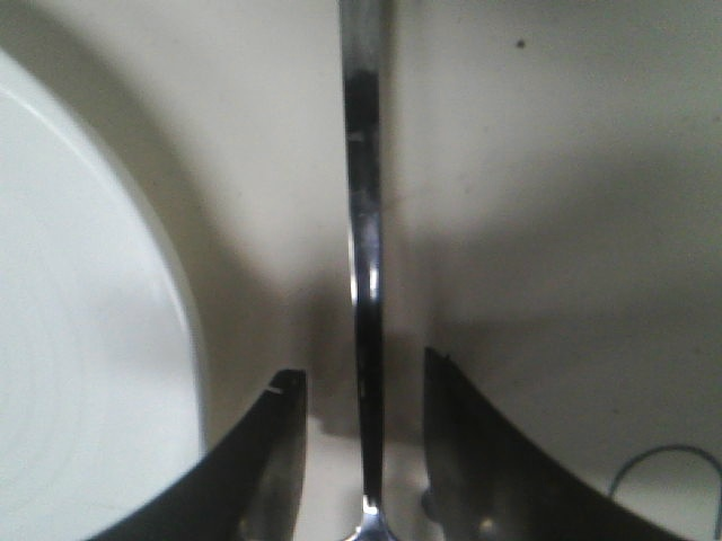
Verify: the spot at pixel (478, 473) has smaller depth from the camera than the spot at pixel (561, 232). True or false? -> true
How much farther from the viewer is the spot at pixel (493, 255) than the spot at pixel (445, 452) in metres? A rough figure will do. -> 0.02 m
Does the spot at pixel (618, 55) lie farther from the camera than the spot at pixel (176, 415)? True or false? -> false
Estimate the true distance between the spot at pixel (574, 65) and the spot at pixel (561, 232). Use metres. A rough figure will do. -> 0.03 m
